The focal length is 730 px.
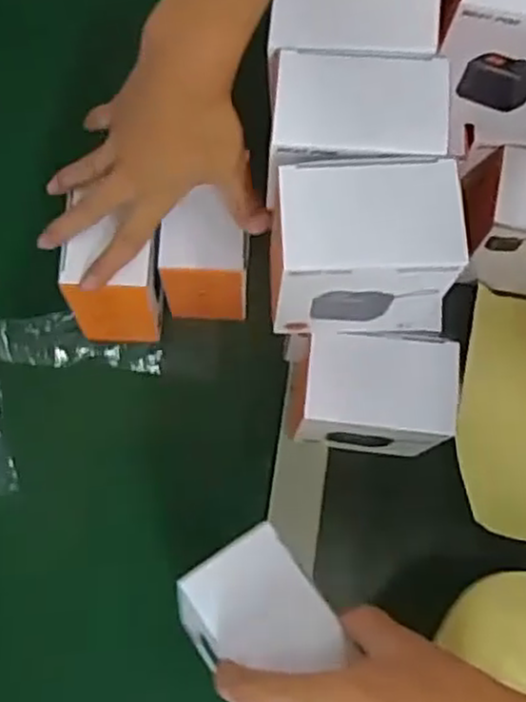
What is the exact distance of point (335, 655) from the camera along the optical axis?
393 millimetres

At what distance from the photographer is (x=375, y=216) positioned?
1.331 ft

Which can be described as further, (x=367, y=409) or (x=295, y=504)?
(x=295, y=504)

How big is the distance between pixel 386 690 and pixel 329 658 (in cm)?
6.1

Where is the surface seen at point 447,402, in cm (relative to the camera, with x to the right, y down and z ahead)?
(11.9, 3.3, 49.1)

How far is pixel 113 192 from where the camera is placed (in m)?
0.49

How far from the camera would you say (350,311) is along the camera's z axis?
0.47m

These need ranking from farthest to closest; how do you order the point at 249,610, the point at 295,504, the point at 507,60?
the point at 295,504 → the point at 507,60 → the point at 249,610

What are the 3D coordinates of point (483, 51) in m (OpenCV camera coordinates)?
(0.137, -0.188, 0.467)

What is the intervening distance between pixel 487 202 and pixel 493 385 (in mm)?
152

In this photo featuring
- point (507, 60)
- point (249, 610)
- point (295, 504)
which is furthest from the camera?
point (295, 504)

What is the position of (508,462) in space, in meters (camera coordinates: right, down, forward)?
(0.194, 0.089, 0.609)

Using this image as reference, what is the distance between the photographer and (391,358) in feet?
1.63

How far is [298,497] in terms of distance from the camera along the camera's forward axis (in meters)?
0.57

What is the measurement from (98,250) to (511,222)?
29.1cm

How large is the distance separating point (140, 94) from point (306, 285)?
16.9 centimetres

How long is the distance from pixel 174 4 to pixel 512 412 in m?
0.41

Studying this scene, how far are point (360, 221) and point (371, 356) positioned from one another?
0.12m

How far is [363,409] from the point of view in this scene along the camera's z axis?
0.49 meters

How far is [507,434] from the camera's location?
2.017 ft

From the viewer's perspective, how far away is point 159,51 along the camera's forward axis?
1.359ft

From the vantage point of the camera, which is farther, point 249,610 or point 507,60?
point 507,60
